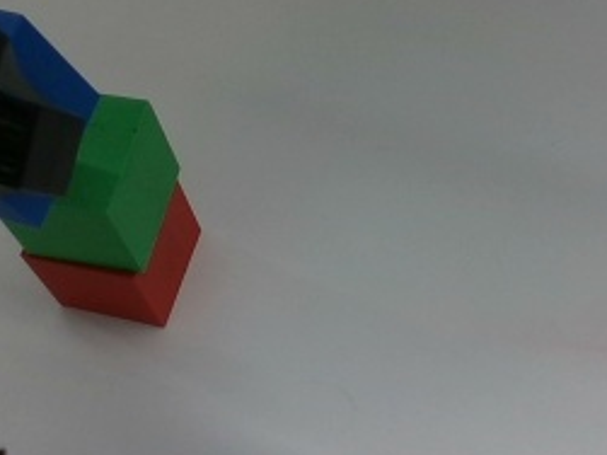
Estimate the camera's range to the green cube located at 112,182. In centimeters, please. I'd estimate 40.3 centimeters.
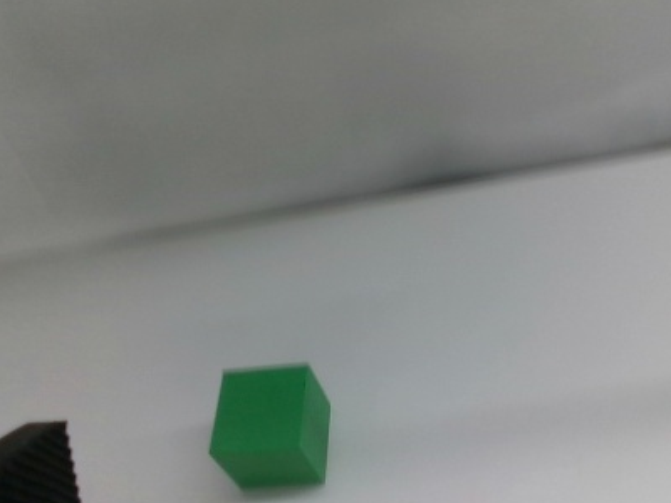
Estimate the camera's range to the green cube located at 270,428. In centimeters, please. I'd estimate 39.6 centimeters.
